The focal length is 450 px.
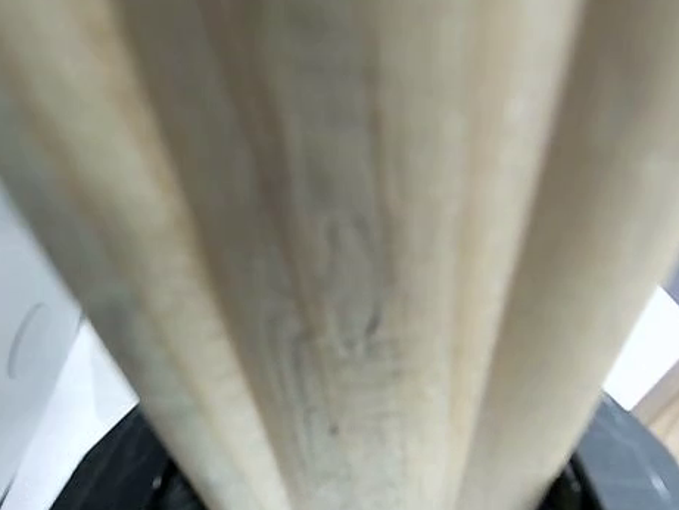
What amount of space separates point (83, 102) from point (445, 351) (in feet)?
0.13

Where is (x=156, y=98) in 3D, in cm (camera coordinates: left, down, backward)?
(1.4, -1.2, -3.8)

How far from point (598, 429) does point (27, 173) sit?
0.233 ft

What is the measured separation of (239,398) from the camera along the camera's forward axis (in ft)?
0.17

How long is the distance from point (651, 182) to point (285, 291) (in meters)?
0.04

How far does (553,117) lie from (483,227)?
1.1 cm

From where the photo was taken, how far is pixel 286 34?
35mm

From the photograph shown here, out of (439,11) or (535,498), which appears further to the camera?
(535,498)

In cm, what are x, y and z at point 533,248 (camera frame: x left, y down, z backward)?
(-1.9, -0.1, -4.2)

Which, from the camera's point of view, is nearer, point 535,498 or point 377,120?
point 377,120

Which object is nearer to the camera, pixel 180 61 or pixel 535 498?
pixel 180 61

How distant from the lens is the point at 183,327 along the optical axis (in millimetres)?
47

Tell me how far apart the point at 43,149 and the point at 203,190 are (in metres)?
0.01

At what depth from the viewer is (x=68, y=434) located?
8.08 inches

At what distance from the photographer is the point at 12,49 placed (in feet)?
0.12

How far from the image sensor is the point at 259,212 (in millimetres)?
41

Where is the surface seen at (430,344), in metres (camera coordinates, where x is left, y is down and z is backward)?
(-0.010, 0.009, -0.046)

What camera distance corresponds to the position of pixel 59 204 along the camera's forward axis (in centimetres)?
4.3

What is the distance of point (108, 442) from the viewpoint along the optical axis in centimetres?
6.4

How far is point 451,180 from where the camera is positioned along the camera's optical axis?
39 millimetres
